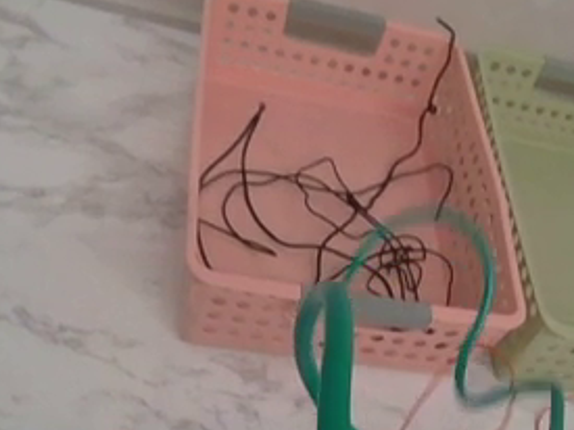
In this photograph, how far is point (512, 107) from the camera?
721mm

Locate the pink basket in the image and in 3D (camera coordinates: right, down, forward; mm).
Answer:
[241, 309], at (-27, 56, 479)

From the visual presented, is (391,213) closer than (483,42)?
Yes

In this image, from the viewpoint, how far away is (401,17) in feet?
2.460

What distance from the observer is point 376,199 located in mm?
642

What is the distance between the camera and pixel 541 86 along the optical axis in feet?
2.319

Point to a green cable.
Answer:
[330,403]

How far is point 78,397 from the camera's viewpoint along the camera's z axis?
1.552 ft

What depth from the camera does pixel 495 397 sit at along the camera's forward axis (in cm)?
54.2

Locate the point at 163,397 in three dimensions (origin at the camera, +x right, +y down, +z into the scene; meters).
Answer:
(-0.074, 0.110, 0.486)

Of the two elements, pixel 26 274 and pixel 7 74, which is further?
pixel 7 74

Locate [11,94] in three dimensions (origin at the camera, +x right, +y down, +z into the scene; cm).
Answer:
(-20.4, -8.8, 62.7)

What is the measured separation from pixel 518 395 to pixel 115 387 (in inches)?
10.76

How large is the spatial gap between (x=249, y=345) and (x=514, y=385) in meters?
0.190

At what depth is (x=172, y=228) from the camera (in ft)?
1.896

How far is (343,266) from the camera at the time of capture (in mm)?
585

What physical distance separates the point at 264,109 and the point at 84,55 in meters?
0.150

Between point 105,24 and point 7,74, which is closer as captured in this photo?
point 7,74

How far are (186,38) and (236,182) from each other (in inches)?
6.86
